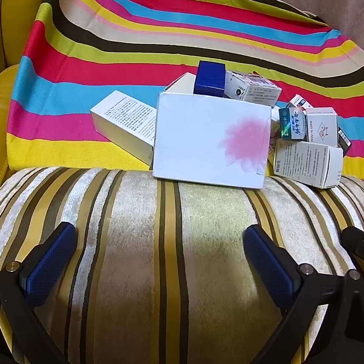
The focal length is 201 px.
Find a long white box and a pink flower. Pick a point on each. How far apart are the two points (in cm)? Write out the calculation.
Long white box: at (128, 122), depth ~ 18.7 cm
Pink flower: at (248, 140), depth ~ 13.8 cm
Offset in the image plane ~ 9.8 cm
Depth offset = 18.7 - 13.8 = 4.9 cm
Straight-line distance = sqrt(offset in the image plane**2 + depth offset**2) = sqrt(9.8**2 + 4.9**2) = 11.0 cm
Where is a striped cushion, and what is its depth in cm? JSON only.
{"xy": [163, 249], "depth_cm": 9.9}
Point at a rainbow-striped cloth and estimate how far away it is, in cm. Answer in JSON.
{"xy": [163, 37], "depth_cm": 37.6}
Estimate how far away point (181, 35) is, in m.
0.392
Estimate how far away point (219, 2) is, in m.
0.456
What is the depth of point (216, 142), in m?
0.141
